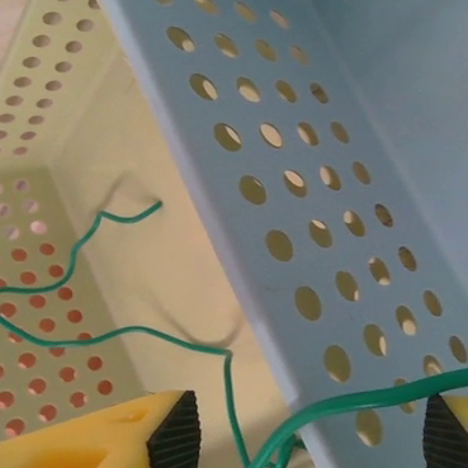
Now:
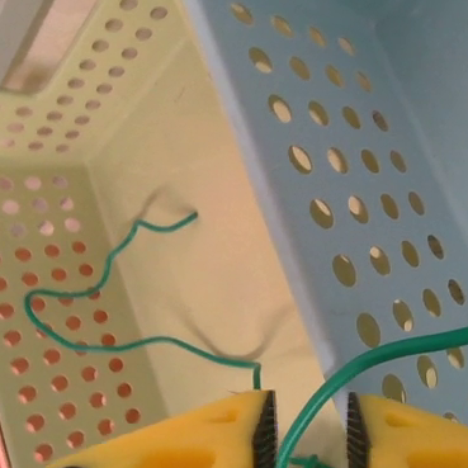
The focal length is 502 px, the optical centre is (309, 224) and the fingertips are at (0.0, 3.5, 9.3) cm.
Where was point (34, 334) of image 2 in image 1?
[7, 339]
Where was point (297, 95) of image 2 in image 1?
[223, 72]
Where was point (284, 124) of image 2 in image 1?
[209, 103]
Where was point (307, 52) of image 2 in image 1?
[234, 28]
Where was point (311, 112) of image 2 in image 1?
[240, 89]
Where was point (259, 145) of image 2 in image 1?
[181, 124]
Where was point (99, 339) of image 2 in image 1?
[74, 336]
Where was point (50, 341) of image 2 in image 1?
[23, 344]
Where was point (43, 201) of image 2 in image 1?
[6, 205]
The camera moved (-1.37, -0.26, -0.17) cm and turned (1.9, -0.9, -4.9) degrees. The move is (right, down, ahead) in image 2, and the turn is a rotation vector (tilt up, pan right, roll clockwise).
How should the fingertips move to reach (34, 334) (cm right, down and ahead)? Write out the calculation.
In image 1: (7, 339)
Lens distortion: small
With the camera's turn undone = (7, 339) rotated by (-1.9, 0.9, 4.9) degrees = (6, 330)
Shift in x = 6 - 34 = -28 px
Pixels from centre = 6 - 309 = -303 px
Depth = (focal length * move right - pixels from centre * move ahead) / shift = (502 * (-1.37) - (-303) * (-0.17)) / (-28) = (-687.74 - 51.51) / (-28) = -739.25 / (-28) = 26.4 cm
Right of the camera = (x - centre x) * depth / focal length = (34 - 309) * 26.4 / 502 = -14.5 cm
Down from the camera = (y - centre y) * depth / focal length = (334 - 224) * 26.4 / 502 = 5.8 cm
Offset = (right, down, depth) - fingertips = (-14.5, 5.8, 26.4) - (0.0, 3.5, 9.3) = (-14.5, 2.3, 17.1) cm
Between the fingers? no
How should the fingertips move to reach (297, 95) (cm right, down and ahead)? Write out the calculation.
In image 1: (223, 72)
Lens distortion: small
With the camera's turn undone = (223, 72) rotated by (-1.9, 0.9, 4.9) degrees = (244, 84)
Shift in x = 244 - 297 = -53 px
Pixels from centre = 244 - 309 = -65 px
Depth = (focal length * move right - pixels from centre * move ahead) / shift = (502 * (-1.37) - (-65) * (-0.17)) / (-53) = (-687.74 - 11.05) / (-53) = -698.79 / (-53) = 13.2 cm
Right of the camera = (x - centre x) * depth / focal length = (297 - 309) * 13.2 / 502 = -0.3 cm
Down from the camera = (y - centre y) * depth / focal length = (95 - 224) * 13.2 / 502 = -3.4 cm
Offset = (right, down, depth) - fingertips = (-0.3, -3.4, 13.2) - (0.0, 3.5, 9.3) = (-0.3, -6.9, 3.9) cm
Between the fingers? no
